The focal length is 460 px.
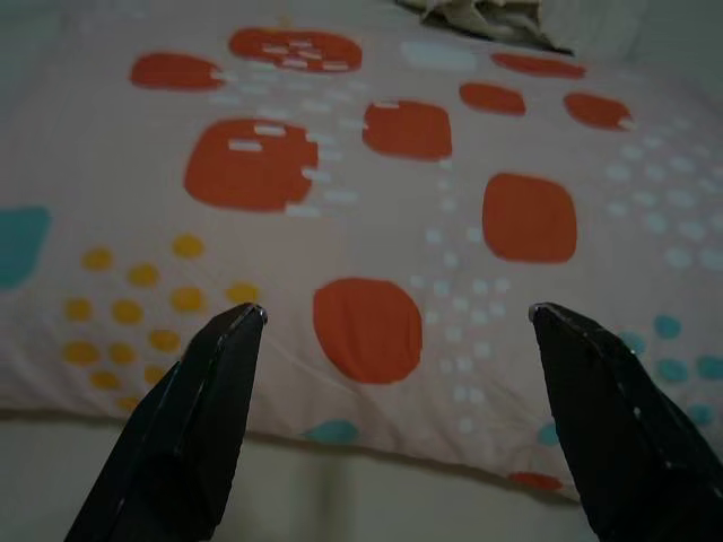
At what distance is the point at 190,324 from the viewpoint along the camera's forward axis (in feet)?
0.776

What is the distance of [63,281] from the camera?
23.9cm

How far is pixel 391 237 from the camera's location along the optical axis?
25.8 cm

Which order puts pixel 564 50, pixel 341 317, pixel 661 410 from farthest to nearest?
pixel 564 50
pixel 341 317
pixel 661 410

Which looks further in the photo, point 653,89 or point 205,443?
point 653,89

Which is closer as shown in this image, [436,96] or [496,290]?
[496,290]

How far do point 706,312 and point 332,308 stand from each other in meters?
0.208

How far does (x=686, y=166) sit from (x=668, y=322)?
120 mm

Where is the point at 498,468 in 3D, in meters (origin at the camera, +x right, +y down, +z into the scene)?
(0.075, 0.108, 0.257)

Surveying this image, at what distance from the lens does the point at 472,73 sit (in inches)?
13.47

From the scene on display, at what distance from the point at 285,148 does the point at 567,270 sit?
0.177 metres

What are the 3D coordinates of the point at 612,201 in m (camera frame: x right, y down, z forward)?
(0.153, -0.044, 0.285)

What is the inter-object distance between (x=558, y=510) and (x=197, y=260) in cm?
26.4

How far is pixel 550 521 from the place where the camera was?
11.33 inches

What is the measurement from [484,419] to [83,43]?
1.197ft

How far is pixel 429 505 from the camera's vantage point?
28.8 cm

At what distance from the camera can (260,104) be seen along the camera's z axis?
0.286 metres

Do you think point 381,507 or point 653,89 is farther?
point 653,89

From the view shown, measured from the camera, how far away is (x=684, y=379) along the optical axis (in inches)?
9.75

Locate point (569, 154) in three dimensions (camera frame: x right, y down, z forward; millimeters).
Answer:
(135, -77, 301)

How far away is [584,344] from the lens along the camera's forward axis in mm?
86

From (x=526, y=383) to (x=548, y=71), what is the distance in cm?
25.1

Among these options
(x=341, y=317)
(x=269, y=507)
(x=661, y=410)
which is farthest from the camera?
(x=269, y=507)
